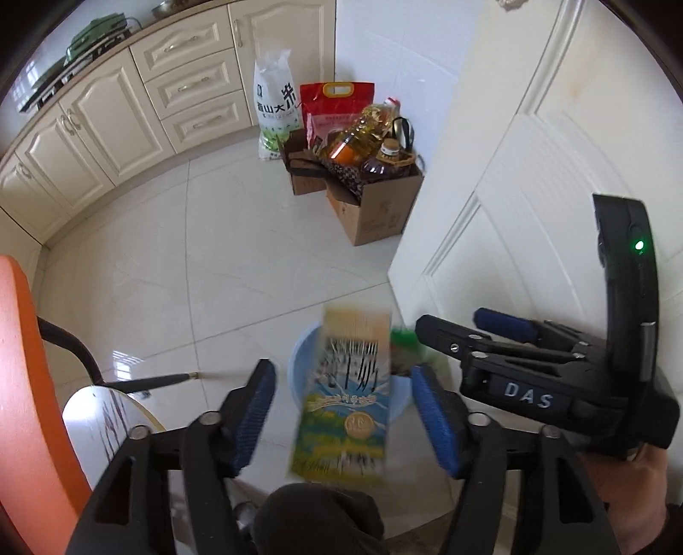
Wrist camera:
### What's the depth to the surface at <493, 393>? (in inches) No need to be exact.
About 4 inches from the camera.

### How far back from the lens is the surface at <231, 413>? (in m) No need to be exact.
I'd say 0.08 meters.

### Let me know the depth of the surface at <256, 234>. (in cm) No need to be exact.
It's roughly 87 centimeters from the lens.

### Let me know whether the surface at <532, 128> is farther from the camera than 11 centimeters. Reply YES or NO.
YES

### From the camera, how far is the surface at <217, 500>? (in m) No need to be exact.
It's about 0.05 meters away.

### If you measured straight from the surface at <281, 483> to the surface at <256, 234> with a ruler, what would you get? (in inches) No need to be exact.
About 30 inches.

